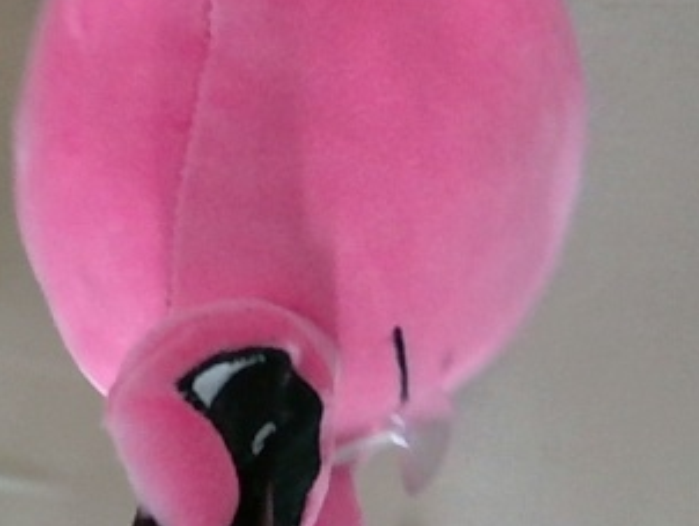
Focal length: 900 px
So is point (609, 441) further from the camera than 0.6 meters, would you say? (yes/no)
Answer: Yes
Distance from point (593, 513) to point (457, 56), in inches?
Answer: Roughly 29.5 inches in a straight line.
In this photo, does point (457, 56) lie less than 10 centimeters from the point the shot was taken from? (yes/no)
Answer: No
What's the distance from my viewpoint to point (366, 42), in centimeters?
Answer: 16.9 centimeters.
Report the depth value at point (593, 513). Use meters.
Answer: Roughly 0.851 meters.
